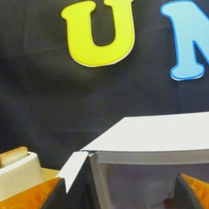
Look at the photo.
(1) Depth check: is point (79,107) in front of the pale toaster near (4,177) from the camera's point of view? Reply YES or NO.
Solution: NO
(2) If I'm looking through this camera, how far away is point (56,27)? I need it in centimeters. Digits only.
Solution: 84.4
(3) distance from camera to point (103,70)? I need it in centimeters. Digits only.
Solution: 79.1
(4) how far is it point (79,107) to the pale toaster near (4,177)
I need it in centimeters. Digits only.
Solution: 43.7
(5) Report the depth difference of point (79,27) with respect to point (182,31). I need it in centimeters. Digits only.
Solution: 14.4
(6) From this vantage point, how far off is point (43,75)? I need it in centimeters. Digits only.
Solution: 86.7
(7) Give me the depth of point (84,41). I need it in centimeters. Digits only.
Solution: 80.8
